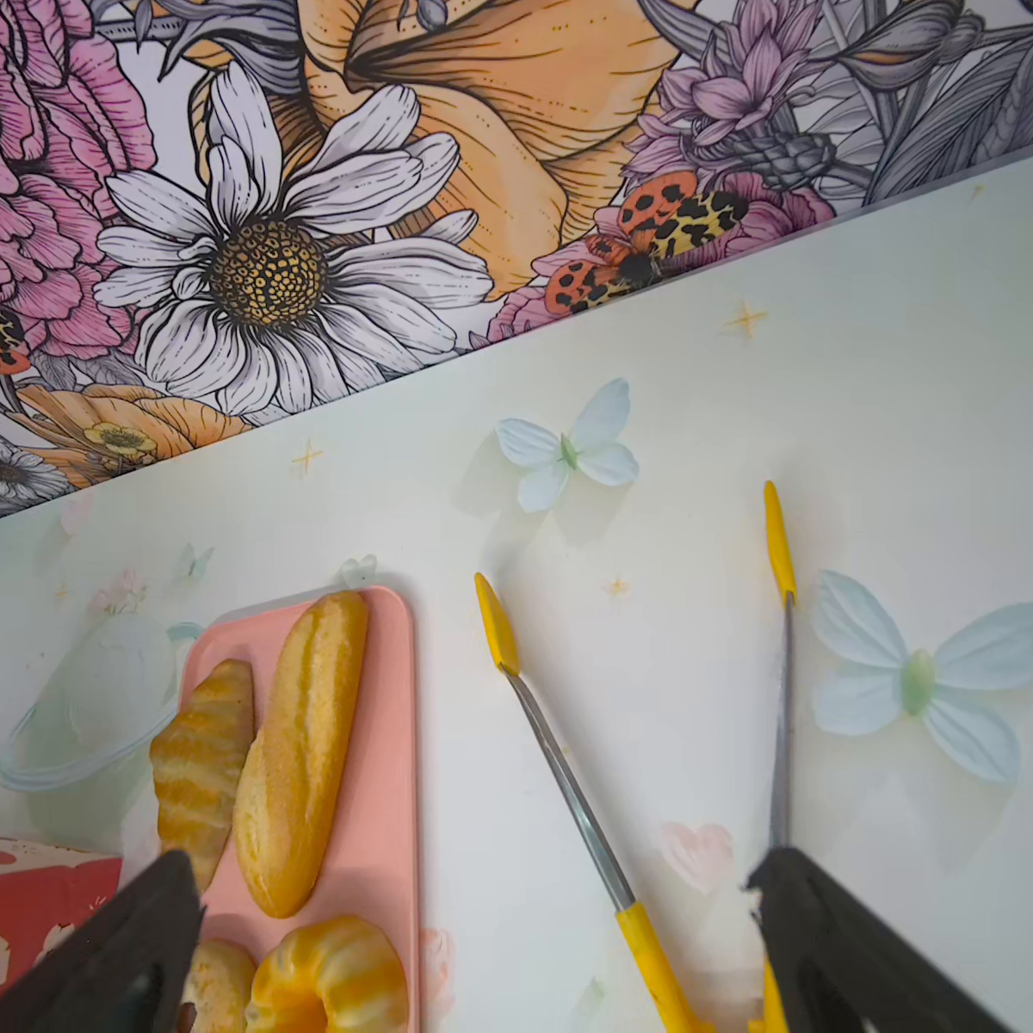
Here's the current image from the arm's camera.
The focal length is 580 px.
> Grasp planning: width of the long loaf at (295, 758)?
The long loaf at (295, 758): about 2.5 in.
